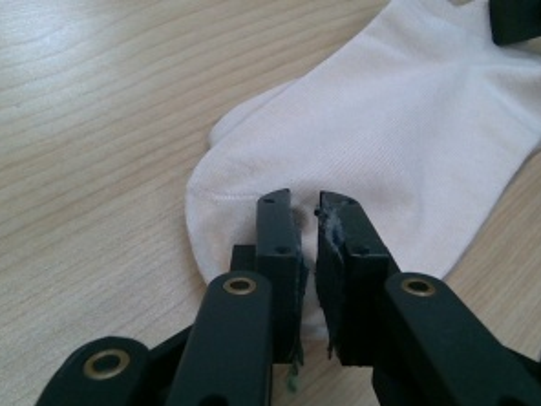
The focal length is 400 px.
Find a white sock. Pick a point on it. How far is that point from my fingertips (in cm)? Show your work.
Where the fingertips would meet: pixel (299, 246), depth ~ 11.4 cm
White sock: pixel (406, 128), depth ~ 13.1 cm
Ahead = object depth - fingertip depth = 13.1 - 11.4 = 1.7 cm
Right of the fingertips ~ 3.7 cm
Down from the fingertips ~ -3.8 cm
Straight-line distance = sqrt(ahead**2 + right**2 + down**2) = sqrt(1.7**2 + 3.7**2 + (-3.8)**2) = 5.6 cm
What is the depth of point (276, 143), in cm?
11.6
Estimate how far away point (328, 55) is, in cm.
16.8
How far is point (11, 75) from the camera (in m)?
0.130
